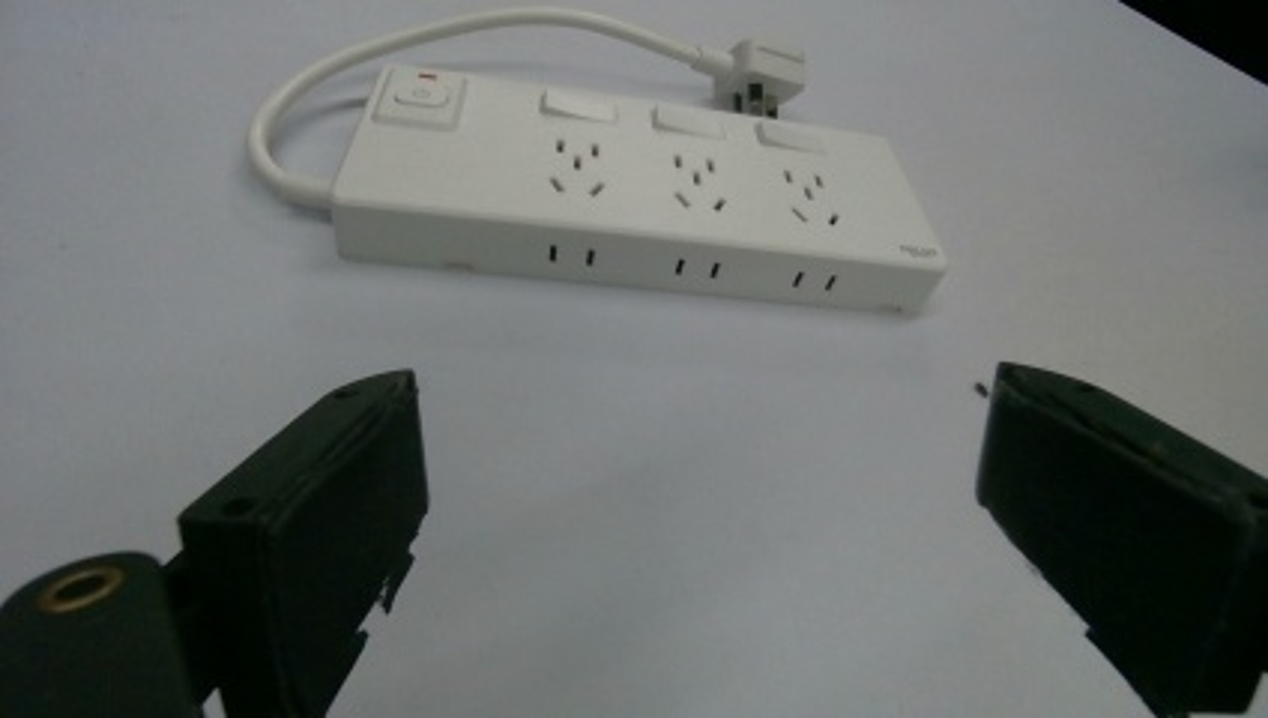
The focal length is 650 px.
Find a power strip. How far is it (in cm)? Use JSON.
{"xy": [644, 210], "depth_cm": 22.2}
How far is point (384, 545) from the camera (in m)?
0.08
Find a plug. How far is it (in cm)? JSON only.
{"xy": [758, 76], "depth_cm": 29.3}
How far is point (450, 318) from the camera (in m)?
0.21
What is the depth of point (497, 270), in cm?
22.2
